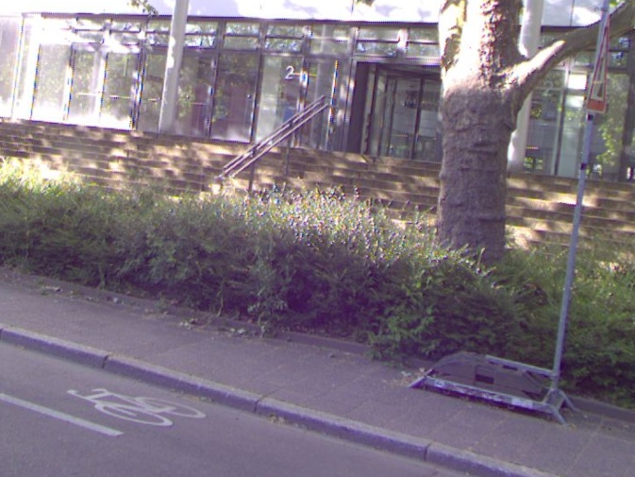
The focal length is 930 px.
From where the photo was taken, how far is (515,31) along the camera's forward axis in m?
8.98

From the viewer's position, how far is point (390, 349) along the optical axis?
8.49 metres

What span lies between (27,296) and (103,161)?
9.84 metres

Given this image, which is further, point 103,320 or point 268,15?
point 268,15

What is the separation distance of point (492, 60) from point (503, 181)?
1.08 m

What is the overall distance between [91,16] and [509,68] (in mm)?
19590

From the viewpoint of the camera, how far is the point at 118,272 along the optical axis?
978cm

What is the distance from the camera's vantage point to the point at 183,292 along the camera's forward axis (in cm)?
946

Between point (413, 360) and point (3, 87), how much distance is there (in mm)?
33445

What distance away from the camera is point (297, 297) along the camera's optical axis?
30.2 ft

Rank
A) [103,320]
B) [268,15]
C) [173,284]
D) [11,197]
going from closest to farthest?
[103,320] < [173,284] < [11,197] < [268,15]

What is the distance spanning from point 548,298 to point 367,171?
8998 millimetres

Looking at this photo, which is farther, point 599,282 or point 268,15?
point 268,15

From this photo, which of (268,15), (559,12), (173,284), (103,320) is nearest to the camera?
(103,320)

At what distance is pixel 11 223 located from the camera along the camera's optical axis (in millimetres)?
10493

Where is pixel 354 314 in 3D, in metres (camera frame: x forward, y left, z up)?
(8.97, -0.32, -0.68)

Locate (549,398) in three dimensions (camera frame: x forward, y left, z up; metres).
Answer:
(7.64, -1.76, -1.17)

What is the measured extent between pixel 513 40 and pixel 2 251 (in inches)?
237

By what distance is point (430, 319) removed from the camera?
8.39m

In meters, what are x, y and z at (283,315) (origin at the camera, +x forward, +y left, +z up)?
(9.14, 0.35, -0.71)

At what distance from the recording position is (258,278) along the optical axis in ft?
29.3

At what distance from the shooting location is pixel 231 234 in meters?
9.60
